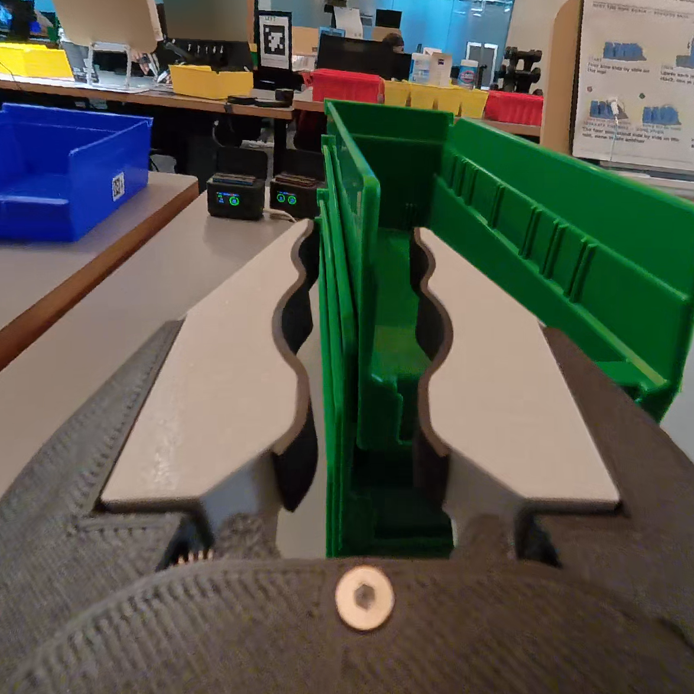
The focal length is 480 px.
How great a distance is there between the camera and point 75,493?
2.76 inches

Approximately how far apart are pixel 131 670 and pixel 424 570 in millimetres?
30

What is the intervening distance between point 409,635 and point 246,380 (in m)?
0.046

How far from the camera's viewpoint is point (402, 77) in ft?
7.942

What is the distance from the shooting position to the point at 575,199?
0.189 meters

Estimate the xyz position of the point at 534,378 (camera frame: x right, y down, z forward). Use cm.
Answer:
(3.3, 0.4, 8.2)

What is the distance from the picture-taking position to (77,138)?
2.351ft

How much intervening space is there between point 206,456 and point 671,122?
2.154 feet

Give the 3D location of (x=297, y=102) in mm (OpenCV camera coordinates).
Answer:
(-184, -950, 1698)

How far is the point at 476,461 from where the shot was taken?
7.1 cm

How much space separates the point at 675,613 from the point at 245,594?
4.7cm

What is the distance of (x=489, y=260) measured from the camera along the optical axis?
26.2 centimetres

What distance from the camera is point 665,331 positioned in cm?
14.5

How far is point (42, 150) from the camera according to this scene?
72.5 centimetres

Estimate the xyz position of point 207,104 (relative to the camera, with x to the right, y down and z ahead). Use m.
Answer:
(-0.511, -0.915, 1.670)

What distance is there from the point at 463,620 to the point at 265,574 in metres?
0.021

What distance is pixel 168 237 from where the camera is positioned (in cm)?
59.3
